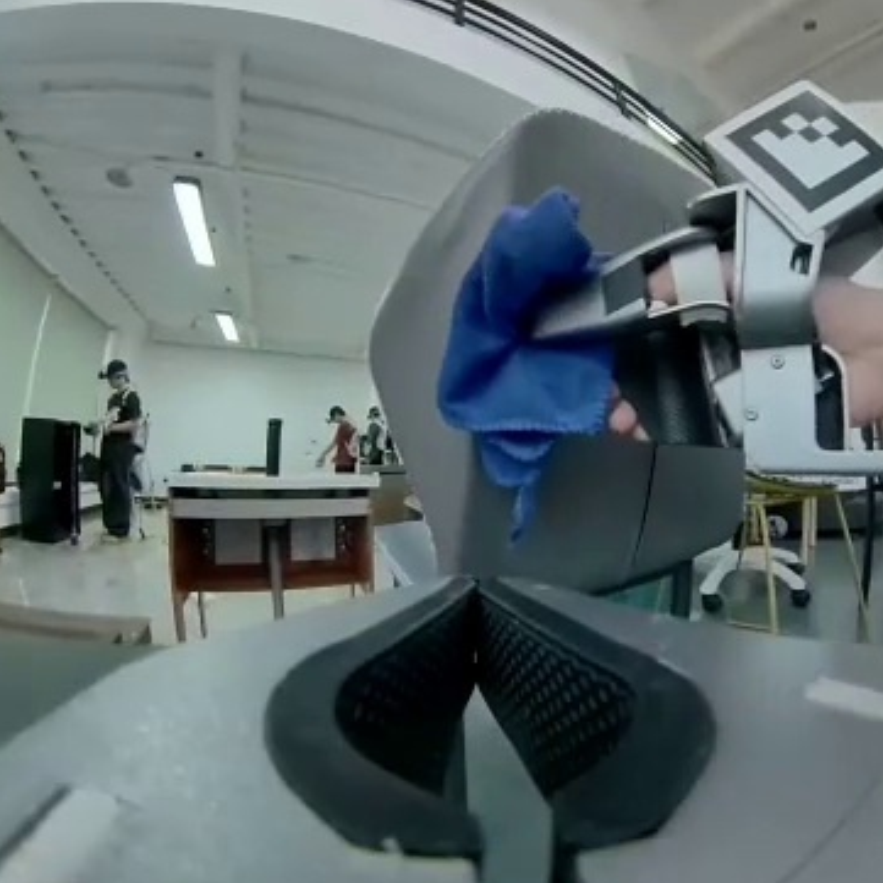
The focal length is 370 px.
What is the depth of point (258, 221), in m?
2.892
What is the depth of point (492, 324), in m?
0.187
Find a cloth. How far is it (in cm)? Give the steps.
Location: (519, 343)
Endpoints: (441, 369), (612, 358)
Size in pixels = sqrt((612 - 441)**2 + (369 - 358)**2) = 171 px
Real size ~ 9.1 cm
Distance from the camera = focal length * real size / size in pixels = 370 * 9.1 / 171 = 19.7 cm
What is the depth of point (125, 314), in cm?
406.4
